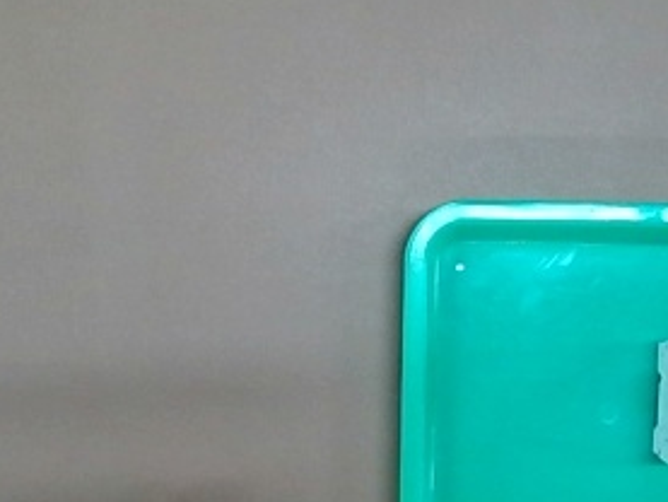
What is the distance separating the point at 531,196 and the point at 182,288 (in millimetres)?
231

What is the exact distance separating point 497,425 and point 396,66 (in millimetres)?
238

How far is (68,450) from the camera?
1.954 feet

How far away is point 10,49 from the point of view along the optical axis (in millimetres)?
601

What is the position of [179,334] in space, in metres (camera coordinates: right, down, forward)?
(-0.099, 0.054, 0.598)

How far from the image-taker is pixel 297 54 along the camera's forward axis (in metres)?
0.603

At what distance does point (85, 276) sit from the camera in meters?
0.598

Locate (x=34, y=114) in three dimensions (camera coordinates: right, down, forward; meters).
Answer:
(-0.189, -0.085, 0.600)

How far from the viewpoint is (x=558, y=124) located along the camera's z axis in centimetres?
60.5

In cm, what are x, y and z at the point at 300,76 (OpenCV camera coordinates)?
(-2.1, -10.8, 60.3)

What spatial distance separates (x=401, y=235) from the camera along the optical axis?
1.975ft

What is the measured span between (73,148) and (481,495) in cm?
34.4

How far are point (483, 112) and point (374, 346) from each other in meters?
0.163

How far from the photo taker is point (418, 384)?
569 millimetres

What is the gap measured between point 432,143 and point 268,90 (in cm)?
10.9

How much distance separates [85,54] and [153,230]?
0.385 feet

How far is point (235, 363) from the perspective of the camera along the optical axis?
598 millimetres

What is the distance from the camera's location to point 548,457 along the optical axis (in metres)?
0.599
